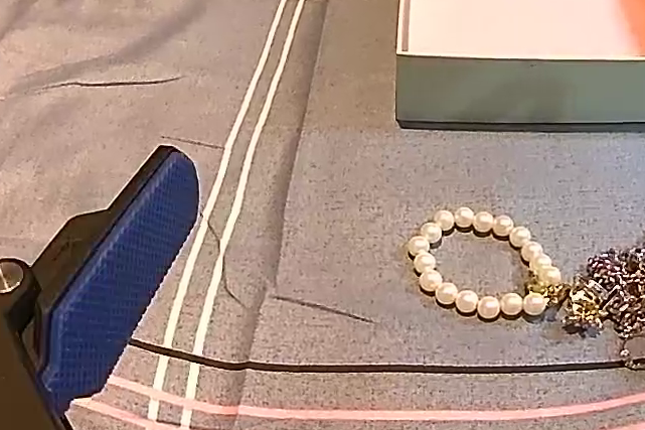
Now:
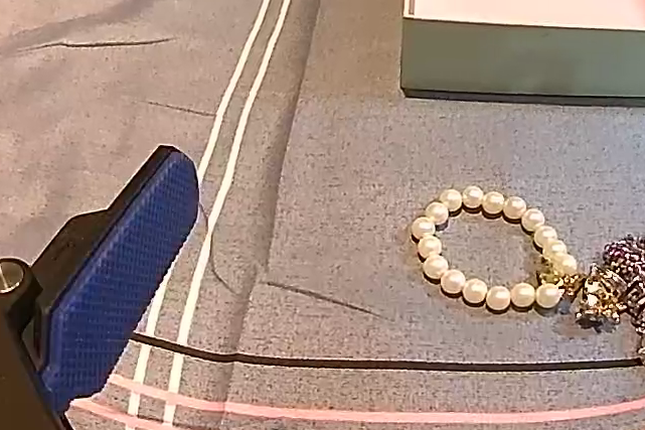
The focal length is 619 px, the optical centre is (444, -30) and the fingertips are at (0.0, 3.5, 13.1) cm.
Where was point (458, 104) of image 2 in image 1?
[451, 133]
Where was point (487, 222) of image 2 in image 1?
[478, 240]
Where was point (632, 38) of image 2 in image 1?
[615, 67]
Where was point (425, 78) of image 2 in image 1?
[419, 109]
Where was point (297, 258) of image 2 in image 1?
[303, 274]
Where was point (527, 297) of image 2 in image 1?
[515, 306]
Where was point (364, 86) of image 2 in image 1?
[363, 117]
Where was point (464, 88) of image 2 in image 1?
[456, 118]
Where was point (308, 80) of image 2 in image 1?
[310, 113]
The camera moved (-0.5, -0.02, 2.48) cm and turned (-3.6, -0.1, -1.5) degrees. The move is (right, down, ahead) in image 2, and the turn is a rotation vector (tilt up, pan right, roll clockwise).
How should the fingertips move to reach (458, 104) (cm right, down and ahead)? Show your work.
Same point in image 1: (451, 133)
Lens distortion: too large to triangulate
Depth ≈ 31.1 cm
Right of the camera = (x − centre x) × depth ÷ focal length = (458 − 444) × 31.1 ÷ 619 = 0.7 cm
Down from the camera = (y − centre y) × depth ÷ focal length = (104 − (-30)) × 31.1 ÷ 619 = 6.7 cm
Offset = (right, down, depth) − fingertips = (0.7, 6.7, 31.1) − (0.0, 3.5, 13.1) = (0.7, 3.2, 18.0) cm
Would closing now pinch that exact spot? no
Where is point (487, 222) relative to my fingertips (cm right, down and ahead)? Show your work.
Same point in image 1: (478, 240)
Lens distortion: too large to triangulate
Depth ≈ 25.0 cm
Right of the camera ≈ 1.8 cm
Down from the camera ≈ 10.8 cm
Offset = (right, down, depth) − fingertips = (1.8, 10.8, 25.0) − (0.0, 3.5, 13.1) = (1.8, 7.3, 11.9) cm
Would closing now pinch that exact spot? no
